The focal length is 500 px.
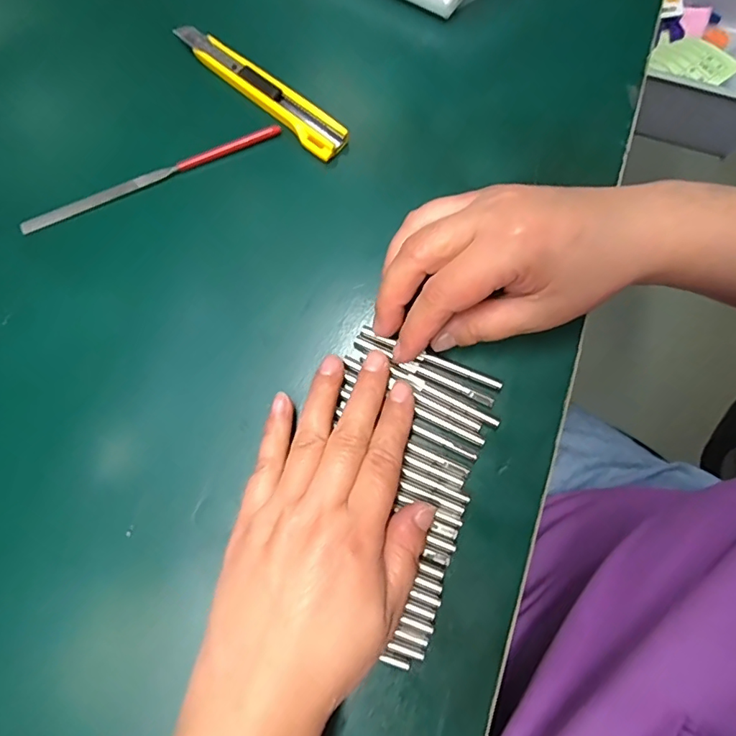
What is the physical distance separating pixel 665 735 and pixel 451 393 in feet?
0.515

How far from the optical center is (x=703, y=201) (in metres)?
0.233

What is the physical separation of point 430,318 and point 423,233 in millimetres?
39

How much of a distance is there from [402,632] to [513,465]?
9.6cm

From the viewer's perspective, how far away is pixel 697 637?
0.641ft

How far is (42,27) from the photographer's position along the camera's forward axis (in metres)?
0.395

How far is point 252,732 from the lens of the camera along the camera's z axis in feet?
0.587

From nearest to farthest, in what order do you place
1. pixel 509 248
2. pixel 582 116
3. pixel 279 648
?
pixel 279 648, pixel 509 248, pixel 582 116

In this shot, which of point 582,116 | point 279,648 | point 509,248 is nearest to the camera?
point 279,648

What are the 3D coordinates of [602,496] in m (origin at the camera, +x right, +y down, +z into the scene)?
(0.180, 0.099, 0.386)

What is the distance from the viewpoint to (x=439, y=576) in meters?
0.239

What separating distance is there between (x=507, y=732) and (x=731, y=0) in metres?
0.542

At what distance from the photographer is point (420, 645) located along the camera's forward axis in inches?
9.11

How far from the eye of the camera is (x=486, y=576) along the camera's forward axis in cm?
24.2

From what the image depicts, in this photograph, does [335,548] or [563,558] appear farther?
[563,558]

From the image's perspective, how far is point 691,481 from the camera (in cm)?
41.8

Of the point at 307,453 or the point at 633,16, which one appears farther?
the point at 633,16

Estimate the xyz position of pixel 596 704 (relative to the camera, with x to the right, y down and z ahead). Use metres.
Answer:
(0.091, 0.133, 0.199)

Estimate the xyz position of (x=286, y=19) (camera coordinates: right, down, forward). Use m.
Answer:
(-0.057, -0.245, 0.353)

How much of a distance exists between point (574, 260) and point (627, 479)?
0.892 feet

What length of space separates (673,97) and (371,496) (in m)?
0.351

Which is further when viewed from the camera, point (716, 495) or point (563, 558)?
point (563, 558)

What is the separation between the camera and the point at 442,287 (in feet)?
0.738
